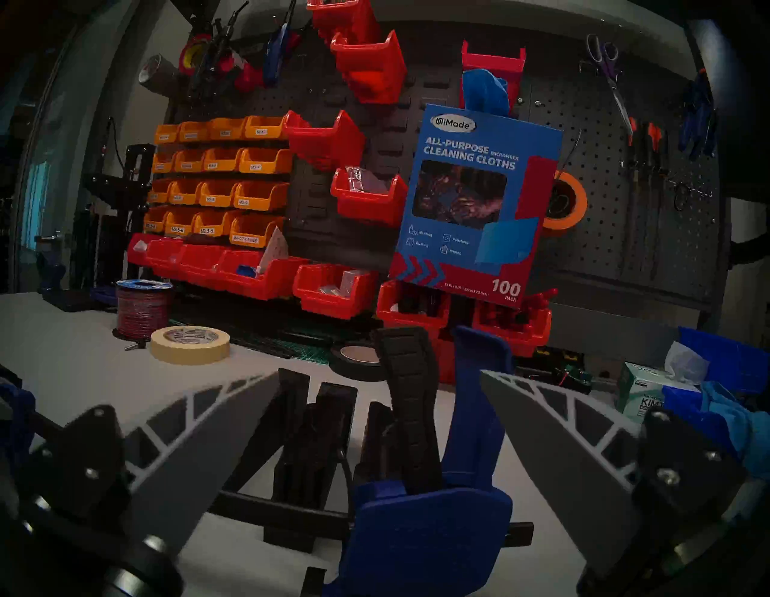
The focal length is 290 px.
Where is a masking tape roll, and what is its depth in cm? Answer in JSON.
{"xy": [180, 345], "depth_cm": 38.1}
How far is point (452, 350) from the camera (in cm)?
46.1
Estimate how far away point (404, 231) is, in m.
0.39
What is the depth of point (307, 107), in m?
0.63
